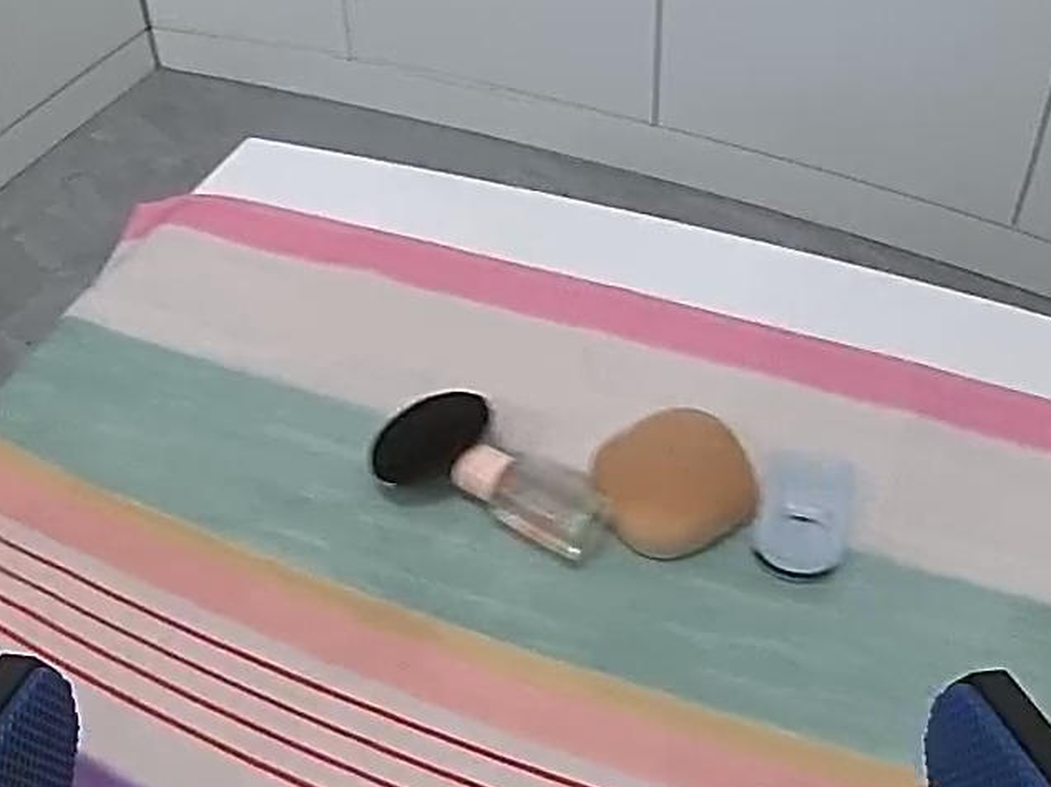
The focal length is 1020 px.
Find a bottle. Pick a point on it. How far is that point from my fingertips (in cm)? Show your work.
Where the fingertips would meet: at (501, 655), depth ≈ 12.9 cm
Bottle: at (550, 503), depth ≈ 38.8 cm
Ahead = object depth - fingertip depth = 38.8 - 12.9 = 25.9 cm
Right of the fingertips ≈ 2.1 cm
Down from the fingertips ≈ 1.3 cm
Straight-line distance = sqrt(ahead^2 + right^2 + down^2) = sqrt(25.9^2 + 2.1^2 + 1.3^2) = 26.0 cm
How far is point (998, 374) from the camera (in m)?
0.44
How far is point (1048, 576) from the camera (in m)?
0.37
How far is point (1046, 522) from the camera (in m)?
0.38
